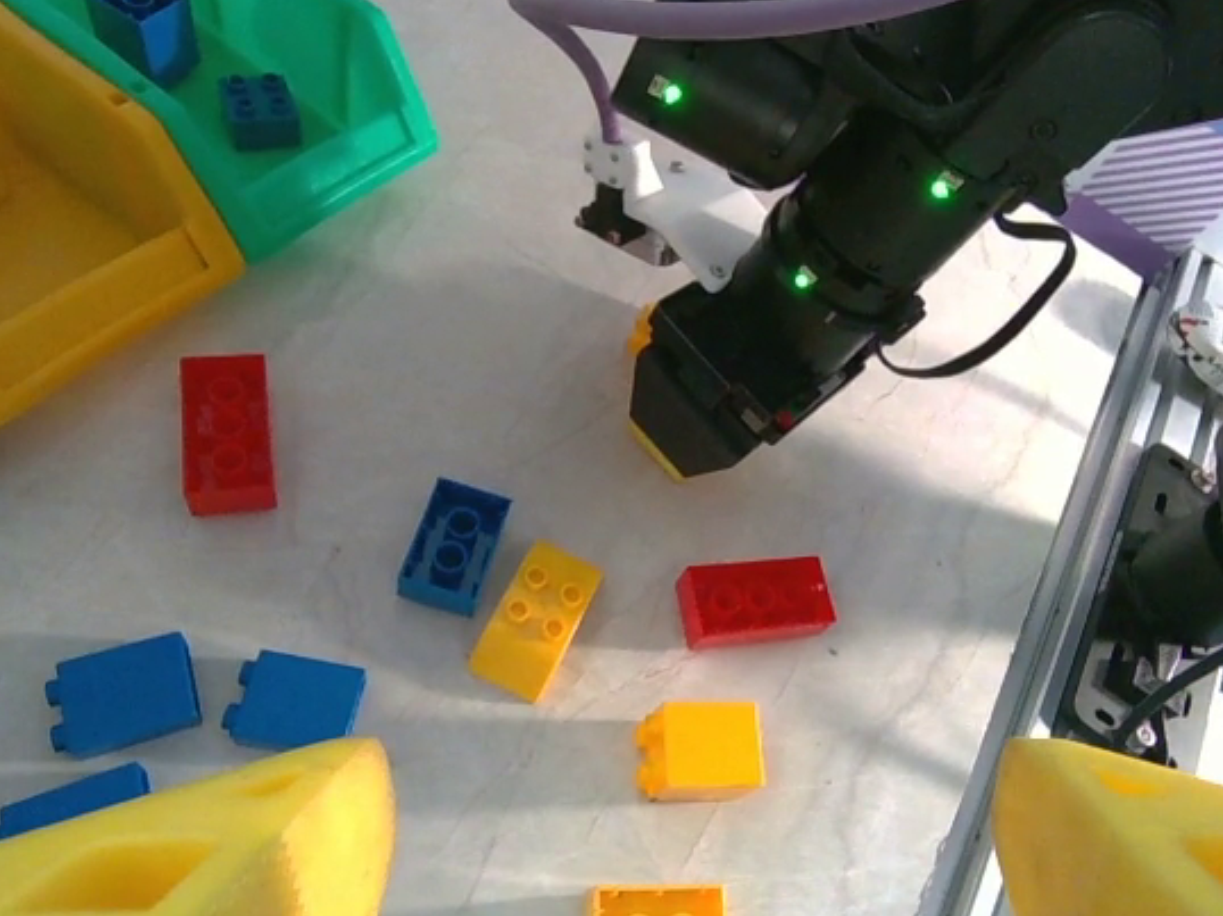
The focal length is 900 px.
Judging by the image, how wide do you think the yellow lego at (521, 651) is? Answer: 3.2 cm
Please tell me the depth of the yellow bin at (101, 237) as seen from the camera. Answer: 39.9 cm
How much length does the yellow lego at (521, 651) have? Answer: 5.9 cm
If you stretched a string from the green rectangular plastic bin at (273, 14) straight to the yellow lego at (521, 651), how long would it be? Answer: 34.4 cm
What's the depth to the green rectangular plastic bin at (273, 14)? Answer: 44.5 cm
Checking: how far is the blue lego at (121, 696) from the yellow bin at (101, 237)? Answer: 21.6 cm
